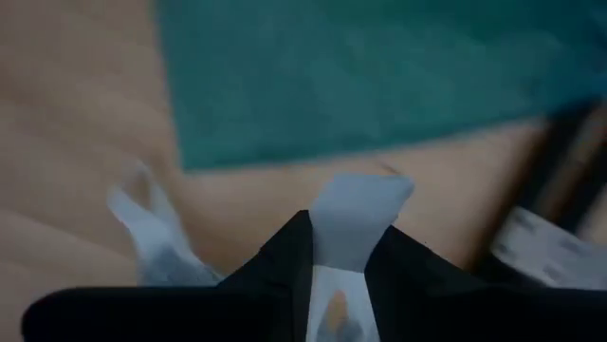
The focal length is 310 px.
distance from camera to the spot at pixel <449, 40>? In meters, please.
0.257 m
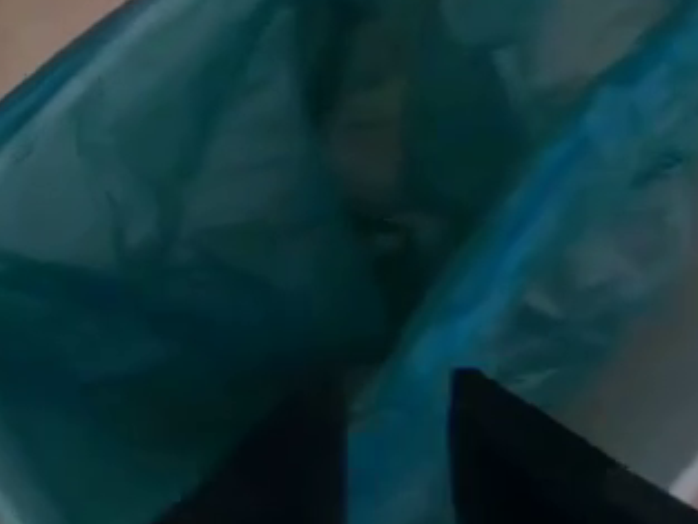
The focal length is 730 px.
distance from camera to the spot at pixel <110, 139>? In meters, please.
0.202 m
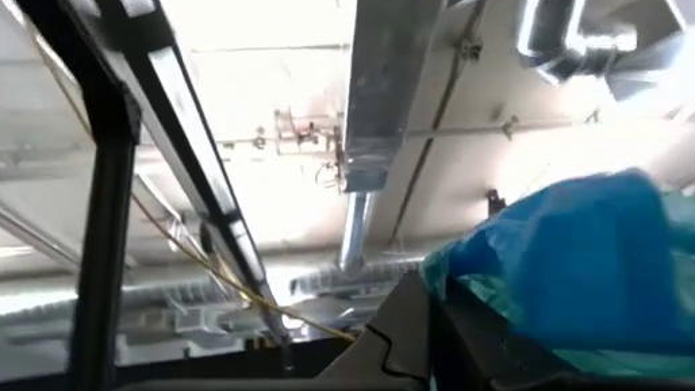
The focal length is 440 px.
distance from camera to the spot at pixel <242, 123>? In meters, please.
2.864 m
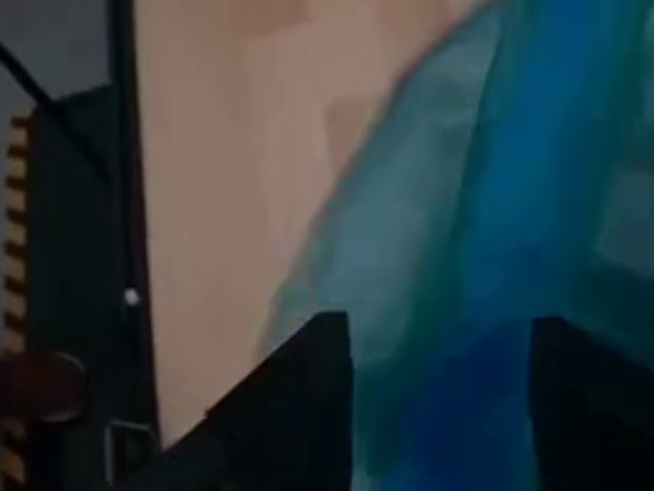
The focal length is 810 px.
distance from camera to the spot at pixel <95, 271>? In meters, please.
1.245 m
